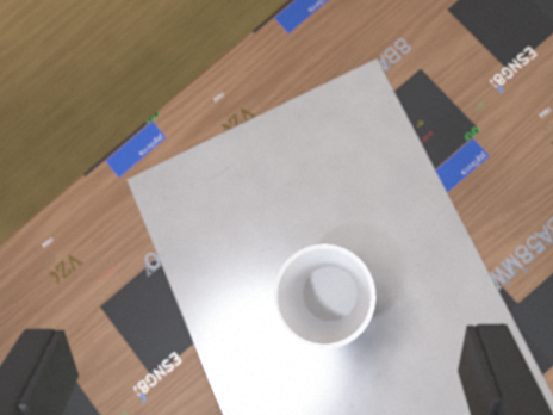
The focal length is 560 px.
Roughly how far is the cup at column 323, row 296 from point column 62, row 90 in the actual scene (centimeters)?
59.1 cm
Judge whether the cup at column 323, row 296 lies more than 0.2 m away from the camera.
Yes
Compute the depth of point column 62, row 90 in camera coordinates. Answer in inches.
34.8 in
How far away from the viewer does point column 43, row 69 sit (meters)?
0.819 m
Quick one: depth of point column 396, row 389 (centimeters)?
49.4 cm
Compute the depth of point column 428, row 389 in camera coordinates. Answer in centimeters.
48.9 cm
